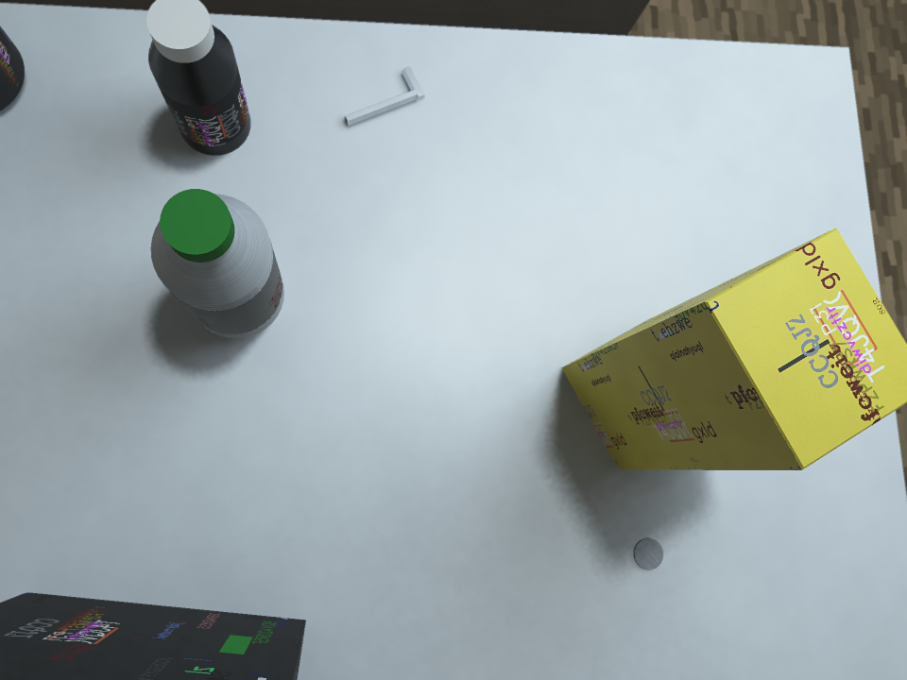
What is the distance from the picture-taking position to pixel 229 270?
0.36 m

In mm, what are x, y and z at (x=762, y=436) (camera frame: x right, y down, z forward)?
(124, 39, 306)

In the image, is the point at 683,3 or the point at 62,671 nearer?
the point at 62,671

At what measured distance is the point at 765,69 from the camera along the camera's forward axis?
1.803 ft

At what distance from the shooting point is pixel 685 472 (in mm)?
490

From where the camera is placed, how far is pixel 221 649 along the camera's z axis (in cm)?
35.1

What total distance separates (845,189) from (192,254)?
452mm

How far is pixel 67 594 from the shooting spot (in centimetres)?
42.6

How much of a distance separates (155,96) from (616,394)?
339mm

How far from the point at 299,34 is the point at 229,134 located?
0.311 ft

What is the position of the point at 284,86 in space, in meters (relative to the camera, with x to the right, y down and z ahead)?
(-0.109, -0.165, 0.494)

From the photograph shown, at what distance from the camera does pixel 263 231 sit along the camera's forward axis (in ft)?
1.23

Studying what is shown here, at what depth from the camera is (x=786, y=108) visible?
1.794ft

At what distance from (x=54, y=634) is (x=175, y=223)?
19.2 cm

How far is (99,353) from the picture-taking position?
0.45 m

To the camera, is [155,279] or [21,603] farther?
[155,279]

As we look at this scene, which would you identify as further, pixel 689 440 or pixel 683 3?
pixel 683 3
